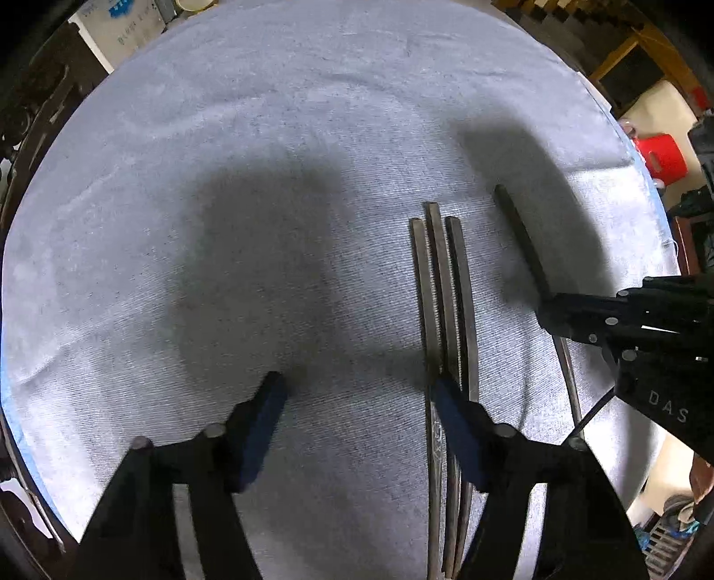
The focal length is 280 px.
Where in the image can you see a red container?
(665, 156)

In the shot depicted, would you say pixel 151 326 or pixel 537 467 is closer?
pixel 537 467

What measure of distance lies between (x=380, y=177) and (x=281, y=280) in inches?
2.66

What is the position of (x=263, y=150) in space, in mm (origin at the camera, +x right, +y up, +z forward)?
(-48, 80, 119)

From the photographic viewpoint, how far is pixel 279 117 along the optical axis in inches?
4.81

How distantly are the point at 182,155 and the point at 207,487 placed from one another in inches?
6.32

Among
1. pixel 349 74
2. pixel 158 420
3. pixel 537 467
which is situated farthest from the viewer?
pixel 349 74

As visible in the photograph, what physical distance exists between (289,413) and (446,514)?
9.6 cm

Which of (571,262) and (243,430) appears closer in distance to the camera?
(243,430)

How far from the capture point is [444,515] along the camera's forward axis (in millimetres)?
104

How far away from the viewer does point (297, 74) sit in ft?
0.414

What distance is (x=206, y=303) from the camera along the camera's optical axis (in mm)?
110

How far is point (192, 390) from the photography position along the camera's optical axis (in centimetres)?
9.7

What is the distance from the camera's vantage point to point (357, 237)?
0.118 m

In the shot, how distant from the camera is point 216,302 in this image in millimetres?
111

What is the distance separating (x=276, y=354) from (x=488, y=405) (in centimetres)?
10.3

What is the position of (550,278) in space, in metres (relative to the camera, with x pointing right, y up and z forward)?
(0.110, 0.015, 0.126)

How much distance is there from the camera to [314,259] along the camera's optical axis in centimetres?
11.6

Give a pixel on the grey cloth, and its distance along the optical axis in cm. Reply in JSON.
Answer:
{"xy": [313, 134], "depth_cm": 12.2}
